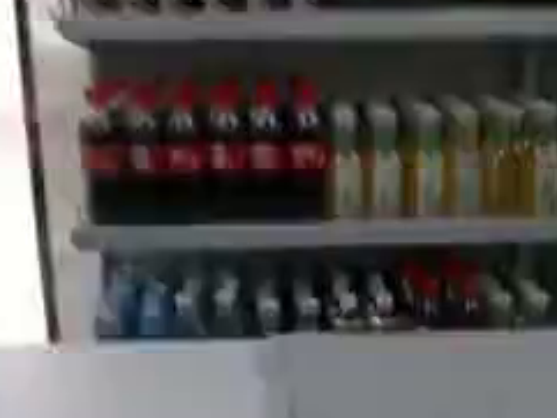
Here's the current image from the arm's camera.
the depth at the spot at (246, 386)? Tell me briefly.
Close to 1.7 ft.
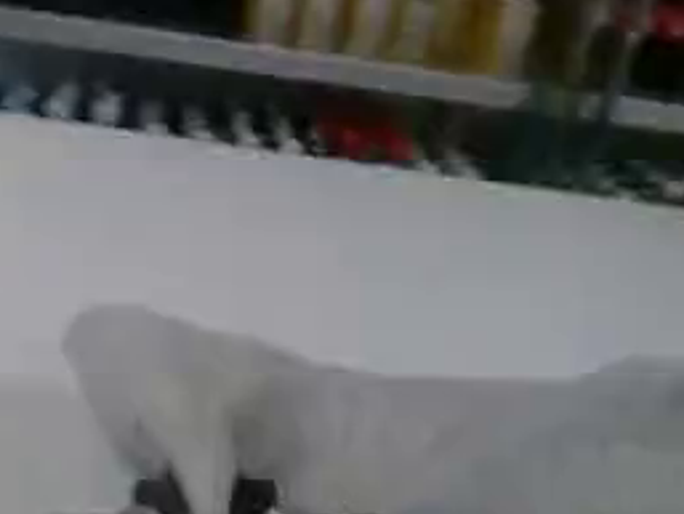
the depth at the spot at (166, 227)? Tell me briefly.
Close to 1.4 ft.
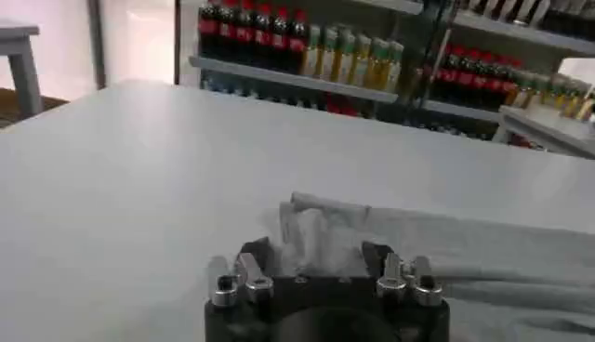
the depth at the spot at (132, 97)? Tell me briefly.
Close to 1.5 ft.
